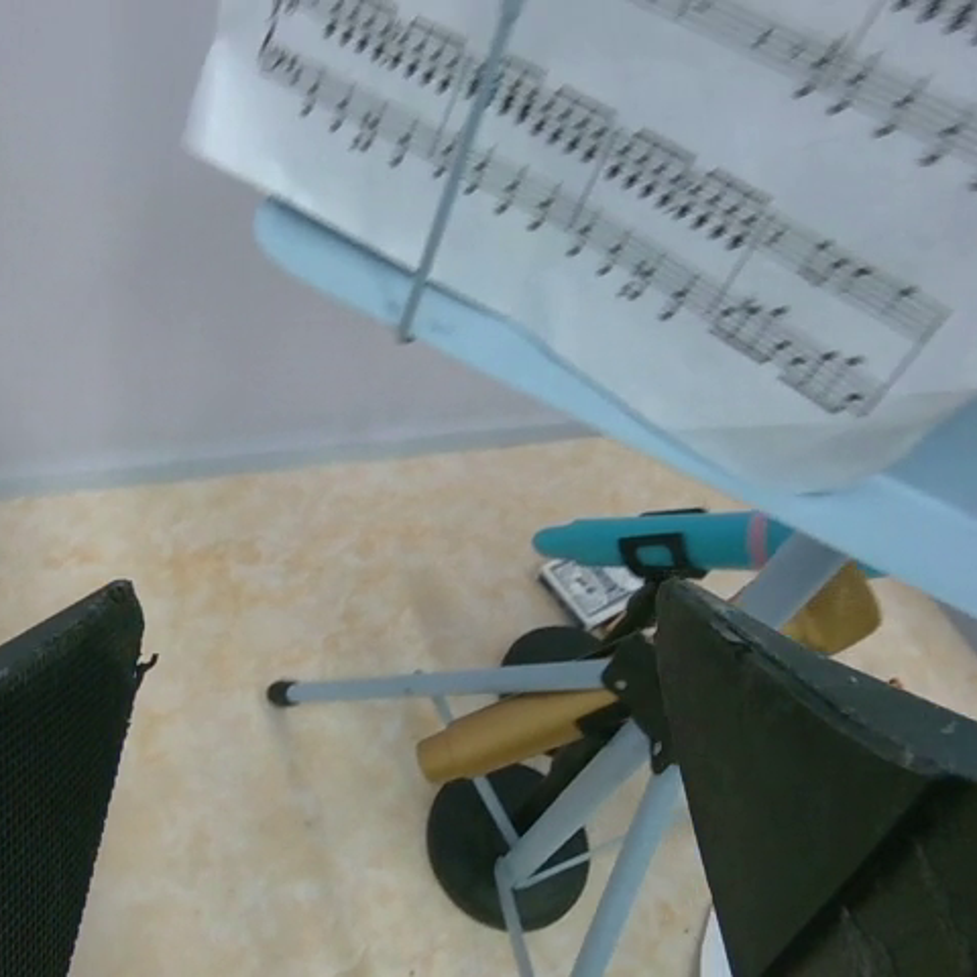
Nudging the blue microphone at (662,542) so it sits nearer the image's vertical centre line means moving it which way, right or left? left
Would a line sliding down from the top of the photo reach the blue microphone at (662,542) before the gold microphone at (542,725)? yes
